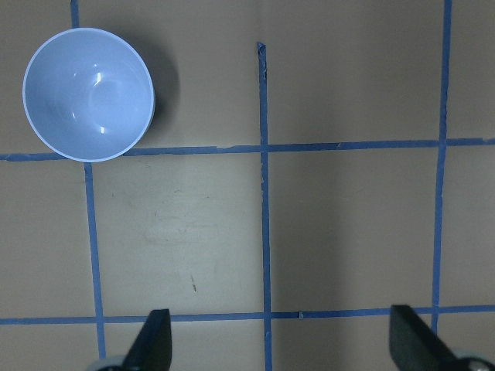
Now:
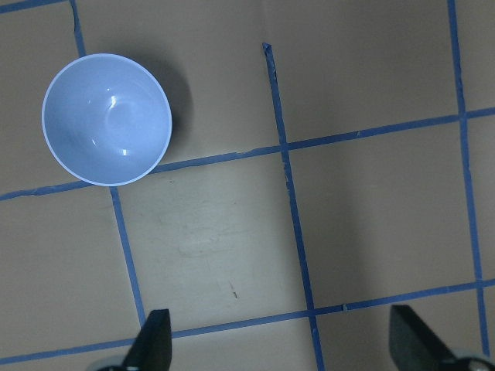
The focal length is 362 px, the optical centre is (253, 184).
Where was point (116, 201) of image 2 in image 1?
[88, 178]
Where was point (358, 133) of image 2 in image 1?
[338, 145]
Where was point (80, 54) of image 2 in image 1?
[73, 25]
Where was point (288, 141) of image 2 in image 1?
[269, 142]
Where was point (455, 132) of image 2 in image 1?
[433, 157]
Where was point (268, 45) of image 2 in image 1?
[262, 45]
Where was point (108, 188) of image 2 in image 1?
[83, 164]
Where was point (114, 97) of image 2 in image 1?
[100, 74]
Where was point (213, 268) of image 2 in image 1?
[177, 258]
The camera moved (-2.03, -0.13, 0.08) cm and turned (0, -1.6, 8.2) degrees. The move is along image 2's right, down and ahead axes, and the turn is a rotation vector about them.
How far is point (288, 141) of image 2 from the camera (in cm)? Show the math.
Same point in image 1: (269, 142)
Lens distortion: small
Corrected for the turn = (269, 142) rotated by (0, 1.6, -8.2) degrees = (273, 139)
Shift in x = 273 - 288 = -15 px
Pixels from centre = 273 - 253 = 20 px
Depth = (focal length * move right - pixels from centre * move ahead) / shift = (362 * (-2.03) - 20 * 0.08) / (-15) = (-734.86 - 1.6) / (-15) = -736.46 / (-15) = 49.1 cm
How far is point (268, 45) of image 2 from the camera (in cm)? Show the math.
Same point in image 1: (262, 45)
Lens distortion: small
Corrected for the turn = (262, 45) rotated by (0, 1.6, -8.2) degrees = (252, 44)
Shift in x = 252 - 268 = -16 px
Pixels from centre = 252 - 253 = -1 px
Depth = (focal length * move right - pixels from centre * move ahead) / shift = (362 * (-2.03) - (-1) * 0.08) / (-16) = (-734.86 - (-0.08)) / (-16) = -734.78 / (-16) = 45.9 cm
